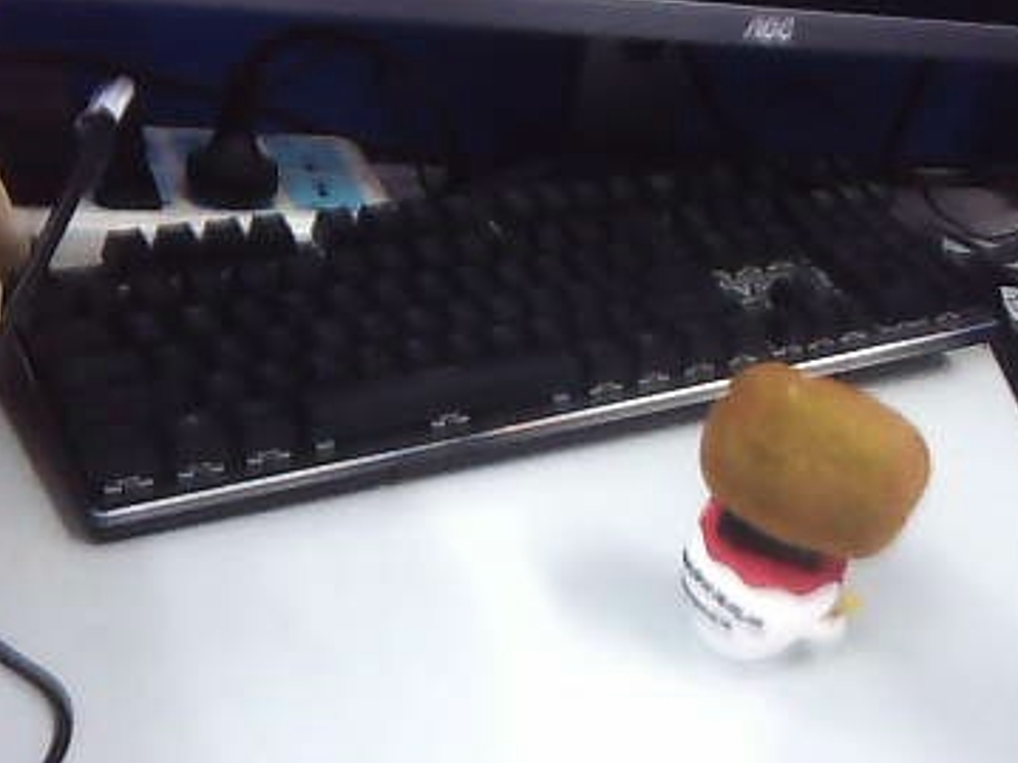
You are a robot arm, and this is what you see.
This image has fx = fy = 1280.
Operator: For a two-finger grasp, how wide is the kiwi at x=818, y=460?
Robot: Best guess: 6.8 centimetres.
